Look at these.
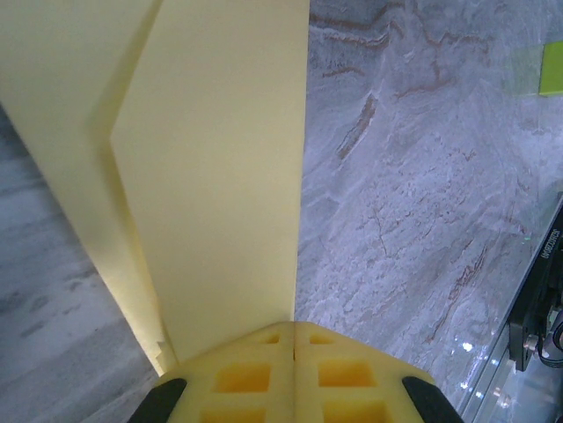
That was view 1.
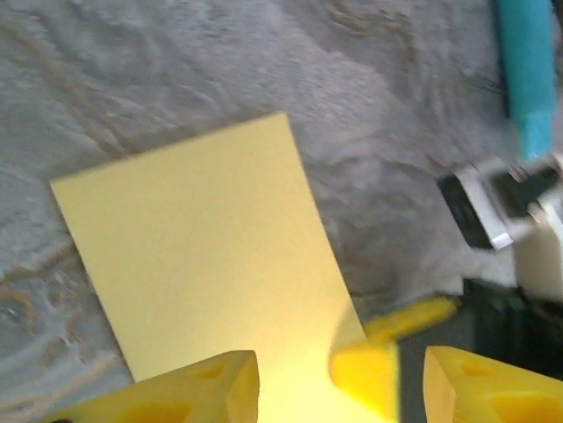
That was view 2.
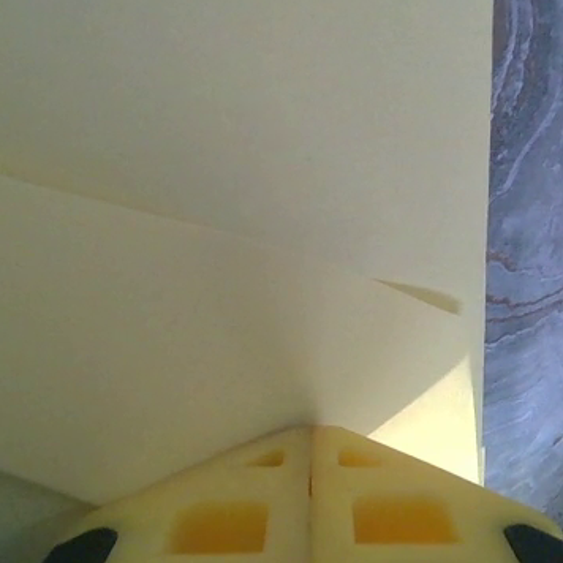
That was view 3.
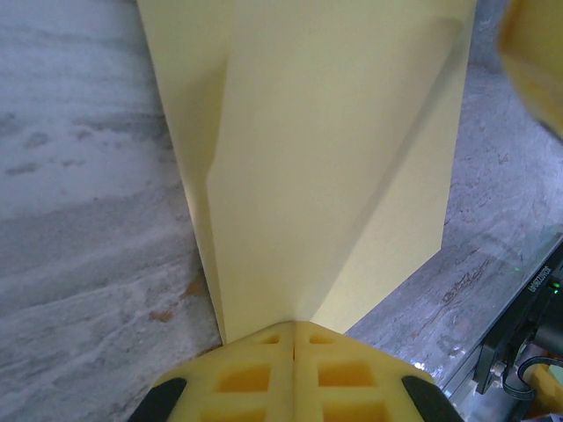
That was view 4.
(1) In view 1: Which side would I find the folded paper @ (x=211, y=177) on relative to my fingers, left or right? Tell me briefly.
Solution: Left.
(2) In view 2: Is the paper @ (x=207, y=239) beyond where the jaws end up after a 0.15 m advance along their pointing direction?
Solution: No.
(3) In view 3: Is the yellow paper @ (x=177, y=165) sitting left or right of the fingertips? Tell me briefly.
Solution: Left, that's it.
